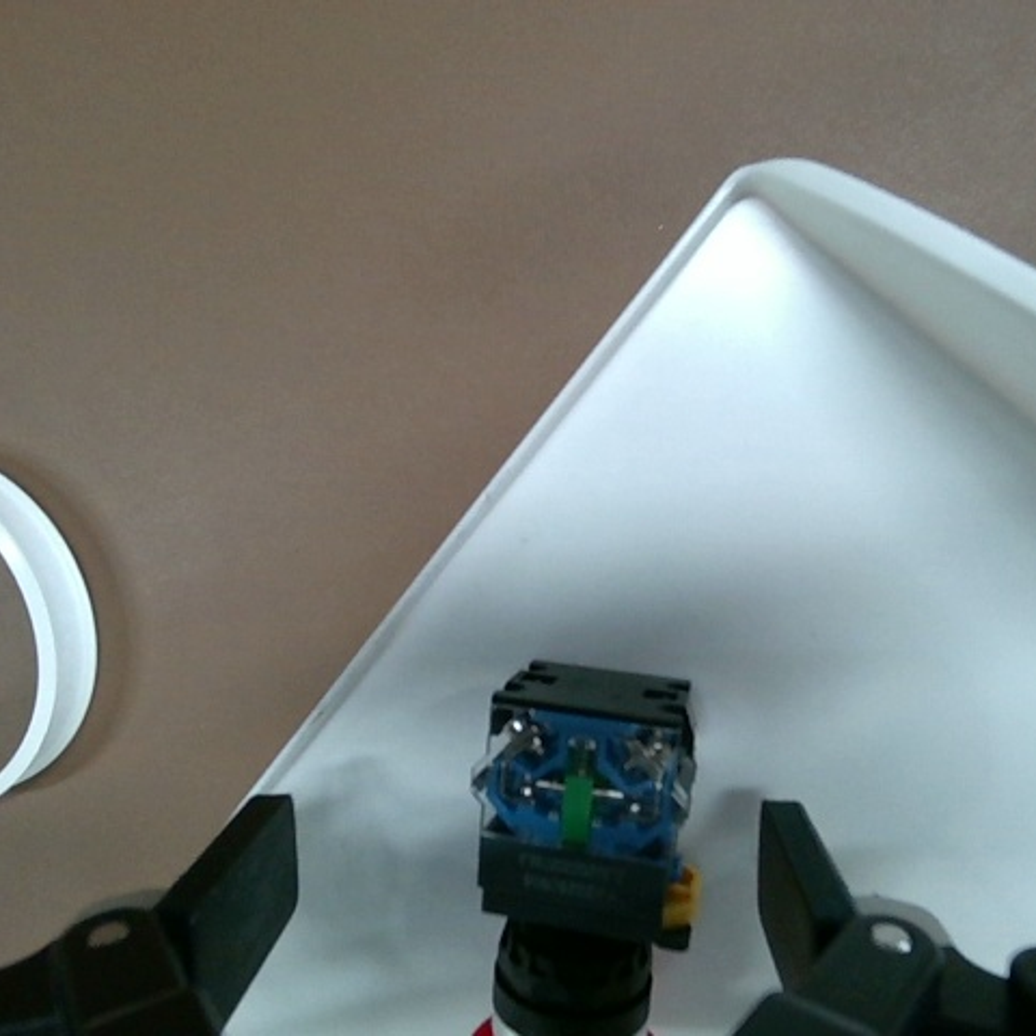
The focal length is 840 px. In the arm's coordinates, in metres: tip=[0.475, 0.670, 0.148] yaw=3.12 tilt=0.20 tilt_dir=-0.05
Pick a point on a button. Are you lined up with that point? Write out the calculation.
Button: pixel (581, 832)
Where the gripper would land: (535, 825)
Error right in the image ≈ 0.014 m
Error up in the image ≈ 0.009 m
Image right, in the arm's axes = (cos(yaw), sin(yaw)) = (cos(3.12), sin(3.12)) = (-1.000, 0.022)
Image up, in the arm's axes = (-sin(yaw), cos(yaw)) = (-0.022, -1.000)
Move = error right × image right + error up × image up = 0.014 × (-1.000, 0.022) + 0.009 × (-0.022, -1.000) = (-0.014, -0.009) m
Goal = tip + move = (0.475, 0.670) + (-0.014, -0.009) = (0.461, 0.661) m
Distance to move = √((-0.014)² + (-0.009)²) = 0.017 m
Lined up (within 0.02 m)? 0.017 < 0.02, so yes
